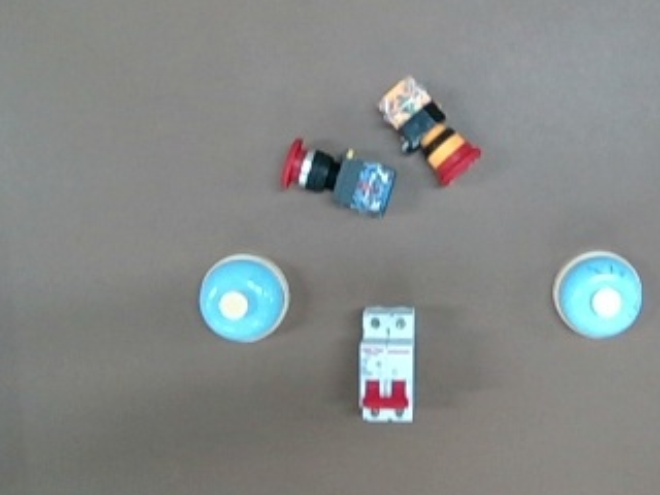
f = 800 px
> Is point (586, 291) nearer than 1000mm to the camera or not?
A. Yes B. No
A
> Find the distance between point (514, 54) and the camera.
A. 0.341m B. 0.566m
B
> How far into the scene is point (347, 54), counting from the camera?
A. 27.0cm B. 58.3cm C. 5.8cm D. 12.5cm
B
